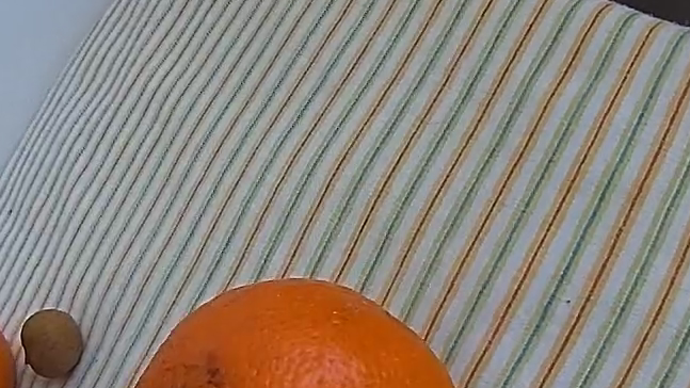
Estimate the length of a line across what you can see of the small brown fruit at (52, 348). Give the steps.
Physical span: about 2.9 cm
Endpoints: (52, 308), (52, 380)
Span in the image = 380 - 308 = 72 px
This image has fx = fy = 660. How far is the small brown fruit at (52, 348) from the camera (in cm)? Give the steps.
Depth = focal length * physical span / span in the image = 660 * 2.9 / 72 = 26.6 cm
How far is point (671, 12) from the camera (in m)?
0.383
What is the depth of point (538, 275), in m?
0.169
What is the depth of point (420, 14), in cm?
21.8
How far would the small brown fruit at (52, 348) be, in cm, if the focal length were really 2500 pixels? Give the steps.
Depth = focal length * physical span / span in the image = 2500 * 2.9 / 72 = 100.7 cm
